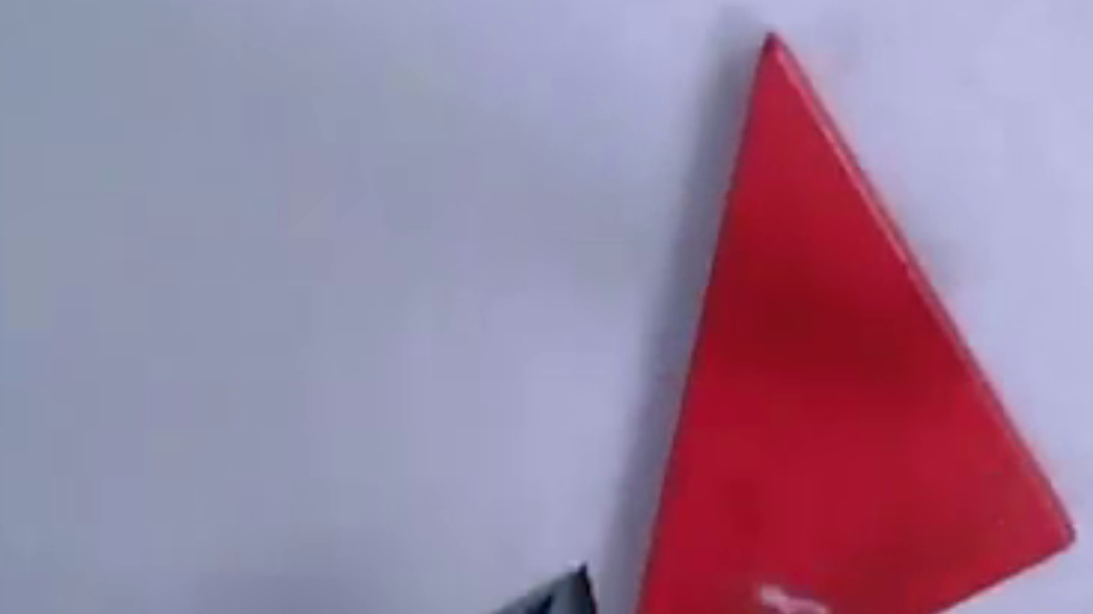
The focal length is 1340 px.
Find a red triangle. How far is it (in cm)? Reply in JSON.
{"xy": [853, 484], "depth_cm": 16.3}
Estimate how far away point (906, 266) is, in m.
0.16
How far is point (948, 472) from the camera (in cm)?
16.2
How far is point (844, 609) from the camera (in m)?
0.17
